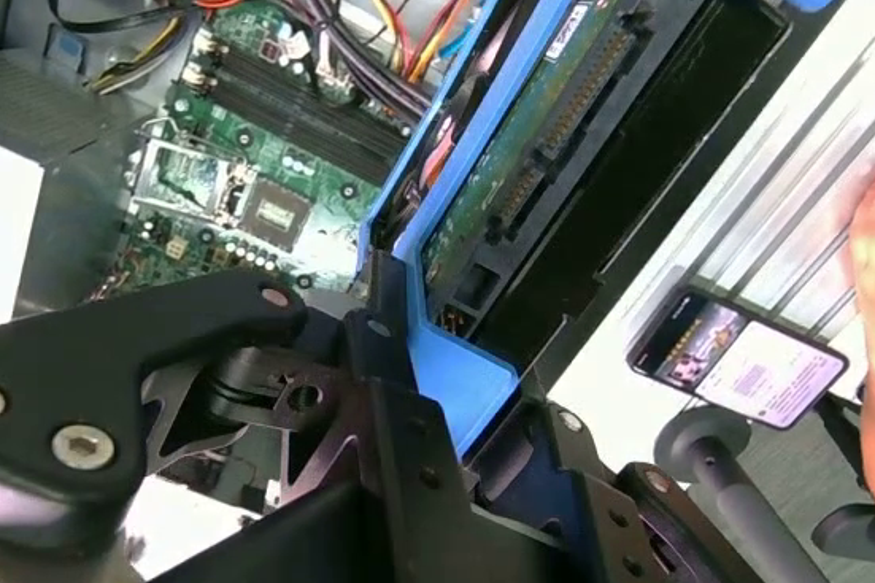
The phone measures 0.081m across.
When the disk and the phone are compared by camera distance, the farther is the phone.
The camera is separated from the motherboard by 0.422m.
